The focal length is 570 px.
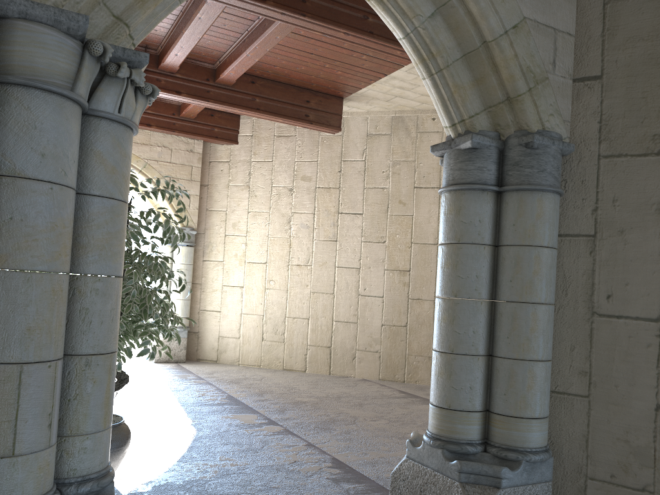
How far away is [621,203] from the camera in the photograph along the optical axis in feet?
7.80

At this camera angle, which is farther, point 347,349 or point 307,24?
point 347,349

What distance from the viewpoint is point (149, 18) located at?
180 centimetres

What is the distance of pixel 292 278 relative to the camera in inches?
290

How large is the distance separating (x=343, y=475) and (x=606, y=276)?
181cm

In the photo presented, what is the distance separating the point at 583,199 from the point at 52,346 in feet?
6.95

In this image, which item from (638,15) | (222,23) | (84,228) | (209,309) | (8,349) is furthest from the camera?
(209,309)

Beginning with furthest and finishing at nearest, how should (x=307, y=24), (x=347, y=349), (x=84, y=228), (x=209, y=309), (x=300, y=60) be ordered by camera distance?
(x=209, y=309)
(x=347, y=349)
(x=300, y=60)
(x=307, y=24)
(x=84, y=228)

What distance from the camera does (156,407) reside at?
15.6 feet

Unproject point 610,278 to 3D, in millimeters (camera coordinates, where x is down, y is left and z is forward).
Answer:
(19, -1168, 2381)

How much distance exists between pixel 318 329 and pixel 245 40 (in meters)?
3.54

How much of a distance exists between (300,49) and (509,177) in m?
3.70

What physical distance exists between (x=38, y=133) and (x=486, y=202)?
5.54 feet

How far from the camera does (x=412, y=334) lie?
22.7ft

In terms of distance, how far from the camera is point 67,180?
1.52m

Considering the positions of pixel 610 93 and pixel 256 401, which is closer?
pixel 610 93

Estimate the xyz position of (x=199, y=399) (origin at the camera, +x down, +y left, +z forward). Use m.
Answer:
(1.13, 1.18, 5.14)

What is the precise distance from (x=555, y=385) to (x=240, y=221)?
5.70 m

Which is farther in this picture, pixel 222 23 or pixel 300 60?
pixel 300 60

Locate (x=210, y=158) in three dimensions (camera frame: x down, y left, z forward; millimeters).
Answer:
(-1577, 1627, 7770)

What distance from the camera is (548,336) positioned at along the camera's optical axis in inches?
92.1

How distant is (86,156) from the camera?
5.41ft

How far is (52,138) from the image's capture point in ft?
4.83
